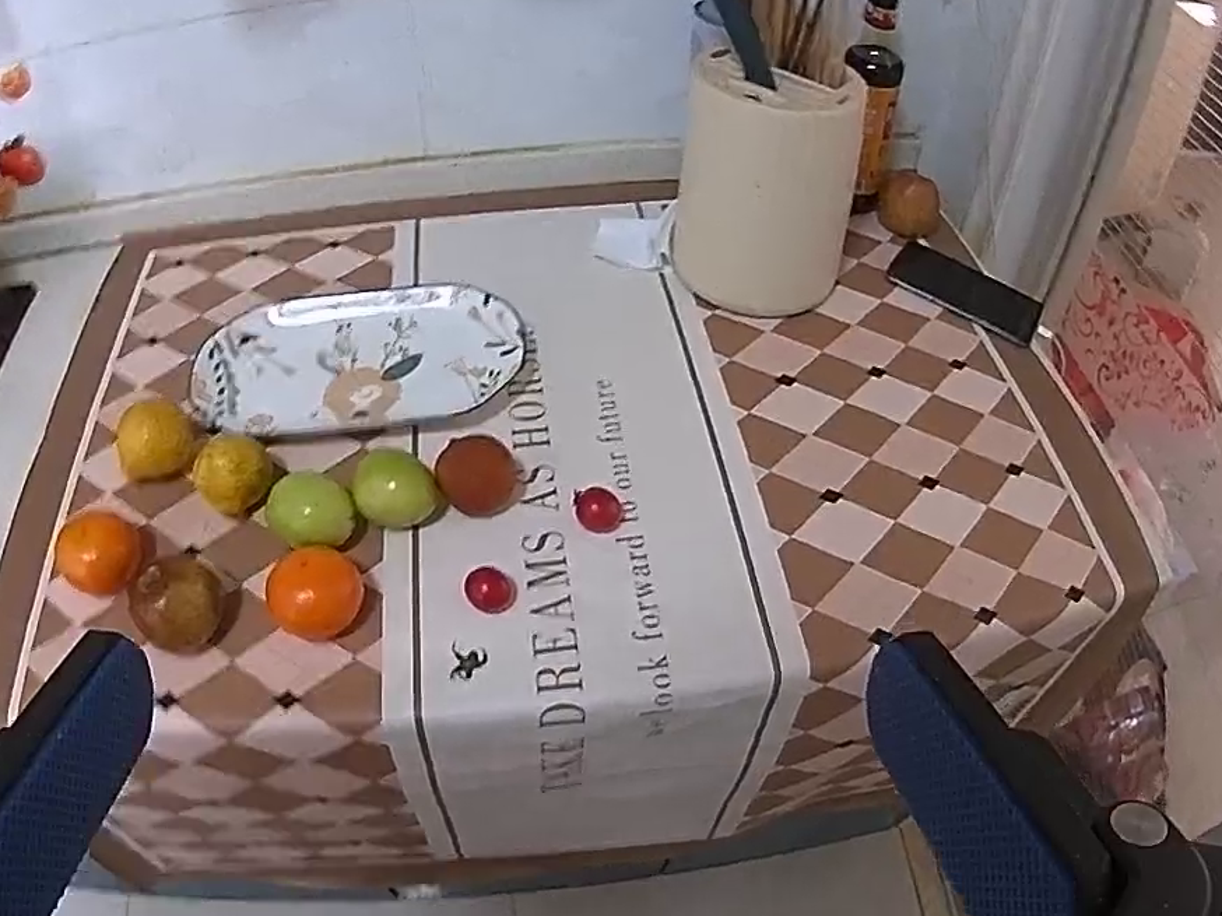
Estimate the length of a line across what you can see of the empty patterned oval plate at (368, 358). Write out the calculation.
Real size ≈ 28.6 cm
Edges: (192, 378), (530, 346)
Size in the image = √((530 − 192)² + (378 − 346)²) = 340 px
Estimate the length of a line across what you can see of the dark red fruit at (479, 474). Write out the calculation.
Real size ≈ 6.0 cm
Edges: (453, 439), (504, 509)
Size in the image = √((504 − 453)² + (509 − 439)²) = 87 px
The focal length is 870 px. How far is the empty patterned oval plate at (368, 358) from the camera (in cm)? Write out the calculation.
Distance from the camera = focal length × real size / size in the image = 870 × 28.6 / 340 = 73.2 cm
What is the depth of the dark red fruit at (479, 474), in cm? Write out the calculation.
Distance from the camera = focal length × real size / size in the image = 870 × 6.0 / 87 = 60.0 cm
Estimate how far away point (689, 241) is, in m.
0.747
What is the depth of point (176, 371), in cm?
73.5
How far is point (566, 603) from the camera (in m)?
0.560
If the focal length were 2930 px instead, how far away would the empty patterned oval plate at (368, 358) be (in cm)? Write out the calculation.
Distance from the camera = focal length × real size / size in the image = 2930 × 28.6 / 340 = 246.5 cm
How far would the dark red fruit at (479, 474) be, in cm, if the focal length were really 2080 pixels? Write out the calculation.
Distance from the camera = focal length × real size / size in the image = 2080 × 6.0 / 87 = 143.4 cm
